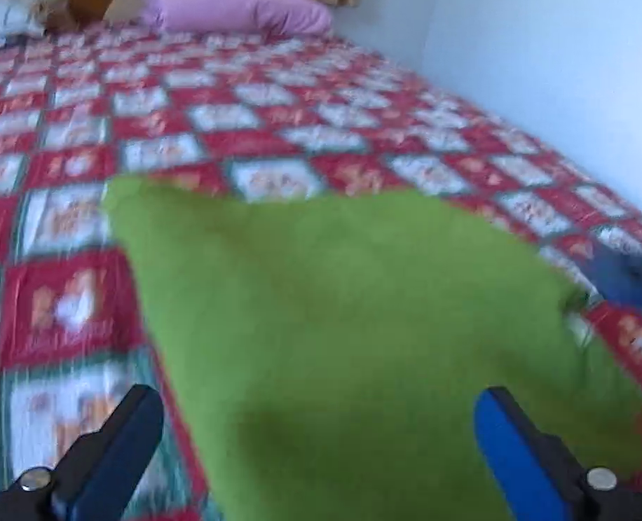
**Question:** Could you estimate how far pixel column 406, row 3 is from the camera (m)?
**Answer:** 1.904 m.

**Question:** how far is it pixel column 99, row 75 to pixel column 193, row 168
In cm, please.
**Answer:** 44.0 cm.

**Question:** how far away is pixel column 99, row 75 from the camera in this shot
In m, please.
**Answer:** 0.668 m.

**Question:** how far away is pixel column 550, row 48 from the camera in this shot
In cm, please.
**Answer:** 142.6 cm.

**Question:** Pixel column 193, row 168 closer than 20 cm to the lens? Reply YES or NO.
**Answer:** NO.

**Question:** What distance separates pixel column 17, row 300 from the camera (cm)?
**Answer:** 23.7 cm.

